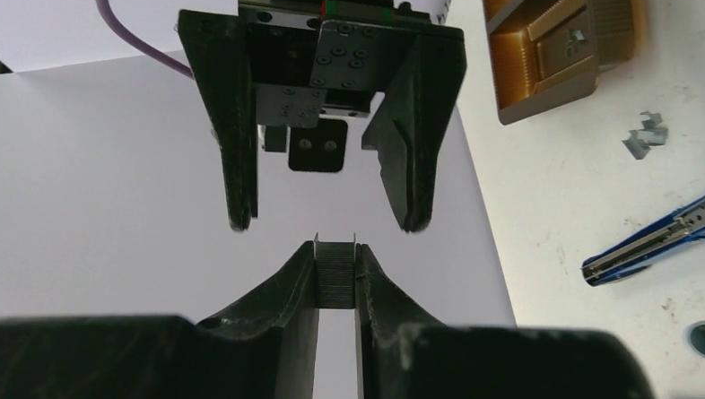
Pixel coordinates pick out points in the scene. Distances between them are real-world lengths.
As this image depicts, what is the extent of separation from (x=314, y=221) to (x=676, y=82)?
1.795 feet

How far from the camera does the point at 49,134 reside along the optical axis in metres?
0.783

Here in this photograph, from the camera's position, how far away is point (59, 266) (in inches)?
27.48

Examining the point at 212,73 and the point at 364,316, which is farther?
the point at 212,73

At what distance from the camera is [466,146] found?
0.774m

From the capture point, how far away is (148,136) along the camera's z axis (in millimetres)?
783

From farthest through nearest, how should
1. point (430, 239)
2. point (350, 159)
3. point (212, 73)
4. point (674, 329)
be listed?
point (350, 159) > point (430, 239) > point (674, 329) > point (212, 73)

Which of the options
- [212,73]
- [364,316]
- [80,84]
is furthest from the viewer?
[80,84]

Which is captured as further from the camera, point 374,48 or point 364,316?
point 374,48

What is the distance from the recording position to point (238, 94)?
0.432 ft

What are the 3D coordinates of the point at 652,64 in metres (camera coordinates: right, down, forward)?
(0.242, -0.109, 0.311)

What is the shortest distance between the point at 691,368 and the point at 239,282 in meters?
0.609

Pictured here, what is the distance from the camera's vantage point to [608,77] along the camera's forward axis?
36.1 cm

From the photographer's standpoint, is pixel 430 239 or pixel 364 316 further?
pixel 430 239

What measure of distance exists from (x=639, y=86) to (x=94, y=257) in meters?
0.835

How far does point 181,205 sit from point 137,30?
37.0 centimetres

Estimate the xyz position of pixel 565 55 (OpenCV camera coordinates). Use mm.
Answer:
(229, -155, 416)

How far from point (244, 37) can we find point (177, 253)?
65.2 centimetres

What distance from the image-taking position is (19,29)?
74.3 cm

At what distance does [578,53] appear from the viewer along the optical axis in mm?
395

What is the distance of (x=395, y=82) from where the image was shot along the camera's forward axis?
0.171 metres

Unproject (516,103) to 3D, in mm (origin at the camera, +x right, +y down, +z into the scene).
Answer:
(188, -110, 445)

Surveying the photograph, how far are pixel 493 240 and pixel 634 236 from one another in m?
0.394
